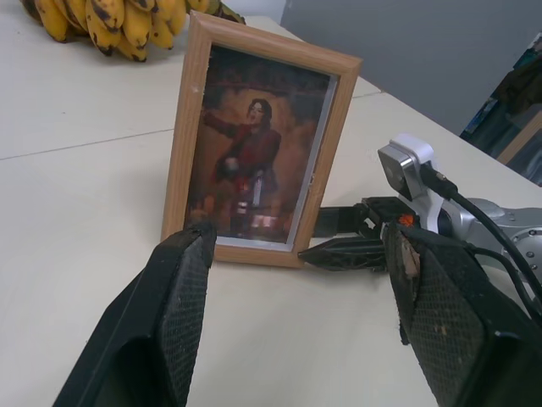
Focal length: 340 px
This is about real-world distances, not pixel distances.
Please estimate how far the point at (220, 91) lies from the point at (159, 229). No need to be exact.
12 cm
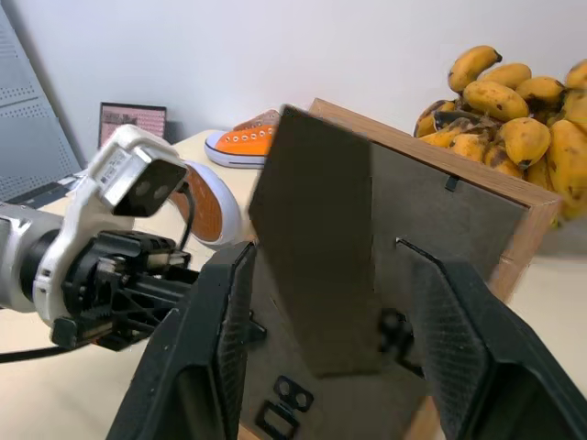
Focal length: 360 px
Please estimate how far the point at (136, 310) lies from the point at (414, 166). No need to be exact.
15 cm
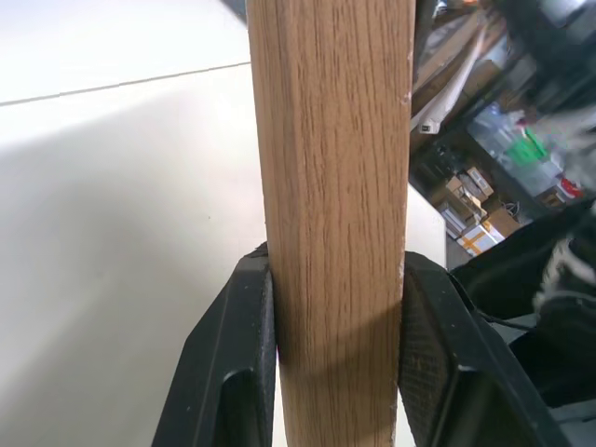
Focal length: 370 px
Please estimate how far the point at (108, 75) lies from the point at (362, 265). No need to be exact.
28 cm
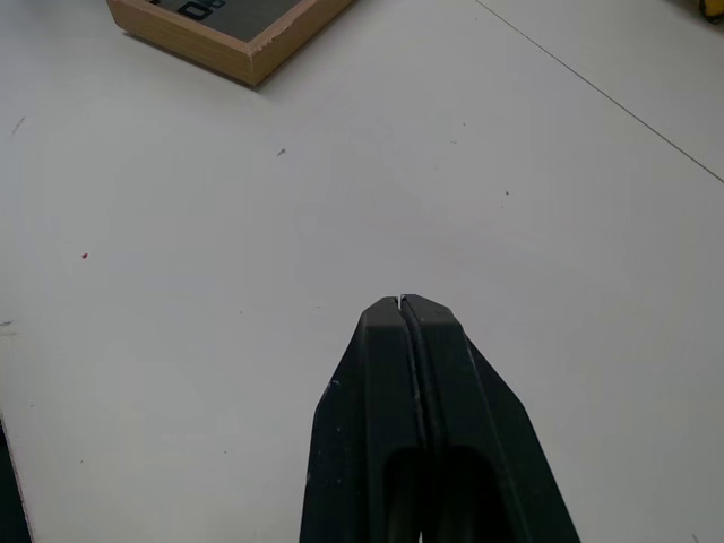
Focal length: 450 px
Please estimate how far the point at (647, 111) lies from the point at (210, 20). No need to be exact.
28 cm
